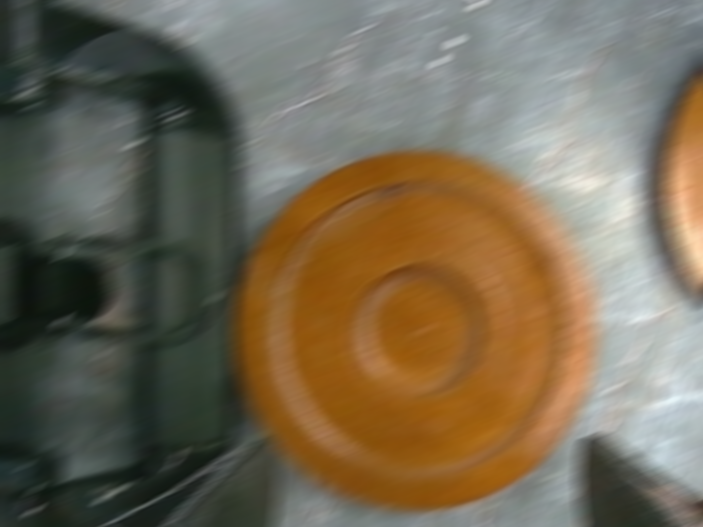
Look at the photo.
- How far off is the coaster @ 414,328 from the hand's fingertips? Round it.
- 8 centimetres
